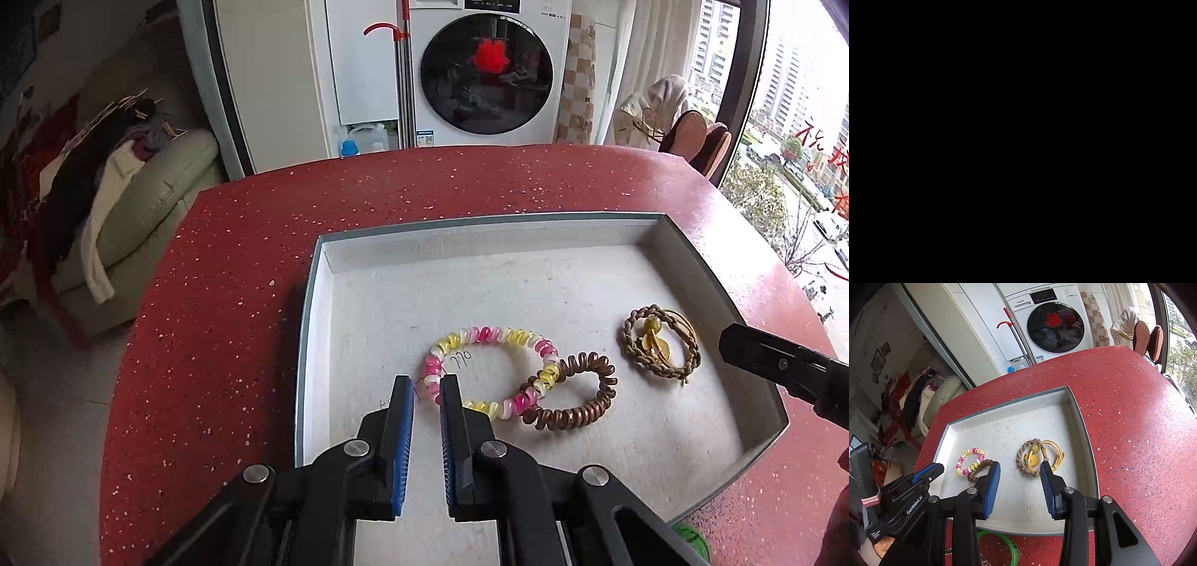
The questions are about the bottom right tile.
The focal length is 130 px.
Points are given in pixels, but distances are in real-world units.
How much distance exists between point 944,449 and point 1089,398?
32.7 cm

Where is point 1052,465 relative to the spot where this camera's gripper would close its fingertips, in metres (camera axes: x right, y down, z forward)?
(0.044, 0.010, 0.043)

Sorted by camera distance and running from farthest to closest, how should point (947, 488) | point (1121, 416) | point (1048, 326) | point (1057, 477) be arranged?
point (1048, 326), point (947, 488), point (1121, 416), point (1057, 477)

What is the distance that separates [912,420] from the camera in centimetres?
91.3

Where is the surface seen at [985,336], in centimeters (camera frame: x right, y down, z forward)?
(-27.4, -76.9, 85.9)

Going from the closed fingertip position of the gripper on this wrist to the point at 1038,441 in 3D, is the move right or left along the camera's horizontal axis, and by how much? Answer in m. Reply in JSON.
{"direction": "right", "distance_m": 0.026}

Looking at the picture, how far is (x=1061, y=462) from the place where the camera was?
0.17 meters

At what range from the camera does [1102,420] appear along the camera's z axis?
7.17 inches

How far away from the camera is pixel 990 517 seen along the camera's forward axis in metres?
0.16

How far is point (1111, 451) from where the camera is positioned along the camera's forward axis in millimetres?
151

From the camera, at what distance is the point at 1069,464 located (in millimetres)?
166

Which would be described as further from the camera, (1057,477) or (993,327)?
(993,327)

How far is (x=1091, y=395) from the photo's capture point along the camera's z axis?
22.0 centimetres

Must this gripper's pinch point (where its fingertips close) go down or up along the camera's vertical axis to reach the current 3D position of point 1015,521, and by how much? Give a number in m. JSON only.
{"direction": "down", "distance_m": 0.081}

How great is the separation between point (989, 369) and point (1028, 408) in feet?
2.88

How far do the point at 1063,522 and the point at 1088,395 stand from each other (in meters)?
0.22

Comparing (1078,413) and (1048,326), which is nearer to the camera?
(1078,413)

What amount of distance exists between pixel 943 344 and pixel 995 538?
1.17m

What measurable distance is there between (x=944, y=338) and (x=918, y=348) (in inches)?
52.67

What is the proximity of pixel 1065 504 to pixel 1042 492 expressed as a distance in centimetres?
9.5

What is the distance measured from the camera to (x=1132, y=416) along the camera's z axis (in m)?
0.16

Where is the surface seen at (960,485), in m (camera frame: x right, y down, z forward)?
(-0.108, 0.099, 0.217)

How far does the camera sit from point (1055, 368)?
12.49 inches

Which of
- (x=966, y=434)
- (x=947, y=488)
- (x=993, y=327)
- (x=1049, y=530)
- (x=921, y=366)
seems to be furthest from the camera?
(x=921, y=366)

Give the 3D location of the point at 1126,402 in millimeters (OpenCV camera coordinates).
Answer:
(190, -51, 176)

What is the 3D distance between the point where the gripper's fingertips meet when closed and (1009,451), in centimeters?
9.0

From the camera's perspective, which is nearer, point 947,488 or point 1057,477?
point 1057,477
